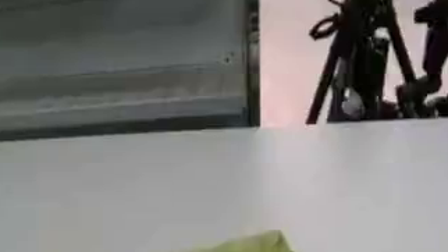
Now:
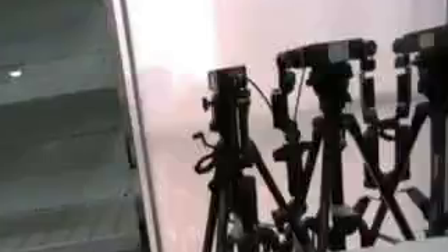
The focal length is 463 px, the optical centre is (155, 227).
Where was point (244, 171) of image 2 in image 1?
[376, 33]
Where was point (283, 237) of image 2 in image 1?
[402, 116]
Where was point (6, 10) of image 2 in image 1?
out of view
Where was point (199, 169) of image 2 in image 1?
[316, 34]
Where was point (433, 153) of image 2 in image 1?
out of view
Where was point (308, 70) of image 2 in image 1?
out of view
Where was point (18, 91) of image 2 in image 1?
out of view
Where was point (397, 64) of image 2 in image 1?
out of view
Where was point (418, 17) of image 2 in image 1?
out of view
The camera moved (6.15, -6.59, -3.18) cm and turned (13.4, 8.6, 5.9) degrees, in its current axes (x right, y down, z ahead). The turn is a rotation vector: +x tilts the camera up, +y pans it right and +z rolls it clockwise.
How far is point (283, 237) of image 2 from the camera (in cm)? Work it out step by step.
Same point in image 1: (402, 116)
Lens distortion: small
Corrected for the turn = (402, 116) rotated by (-13.4, -8.6, -5.9) degrees = (307, 211)
Parallax in y = 211 - 237 = -26 px
Pixels from centre = 211 - 227 = -16 px
Depth = (focal length * move down - pixels from centre * move ahead) / parallax = (463 * (-6.59) - (-16) * (-3.18)) / (-26) = (-3051.17 - 50.88) / (-26) = -3102.05 / (-26) = 119.3 cm
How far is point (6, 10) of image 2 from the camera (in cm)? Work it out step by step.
Same point in image 1: out of view, so can't triangulate
Depth ≈ 130.9 cm
